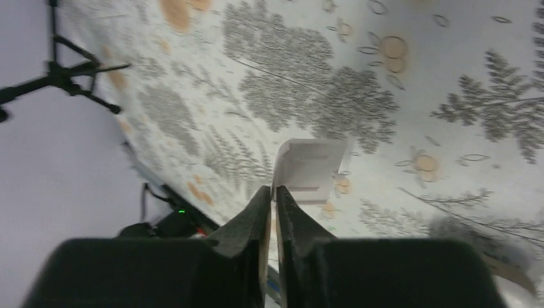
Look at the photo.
Which is nearer in depth, the point at 493,179 or the point at 221,183?
Answer:
the point at 493,179
Please compute the straight-line distance between the point at 460,162 and the point at 249,63. A rough figure will do.
Answer:
14 centimetres
Tell me how far it is between the point at 255,203 and the point at 221,183. A rough figure will do.
Answer:
25 centimetres
Of the point at 75,86 and the point at 255,203, which has the smaller depth?
Answer:
the point at 255,203
